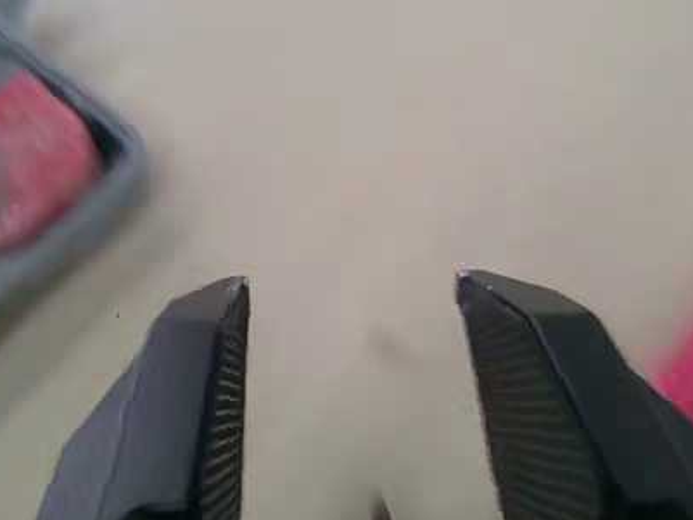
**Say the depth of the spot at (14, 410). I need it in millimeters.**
Its depth is about 185 millimeters.

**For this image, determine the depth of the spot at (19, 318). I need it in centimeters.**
About 19.8 centimeters.

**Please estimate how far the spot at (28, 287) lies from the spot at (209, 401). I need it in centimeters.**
My estimate is 15.9 centimeters.

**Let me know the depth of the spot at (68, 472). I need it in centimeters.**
The spot at (68, 472) sits about 6.0 centimeters away.

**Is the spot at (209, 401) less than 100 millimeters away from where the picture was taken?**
Yes

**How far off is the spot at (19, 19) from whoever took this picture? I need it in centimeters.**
The depth is 24.5 centimeters.

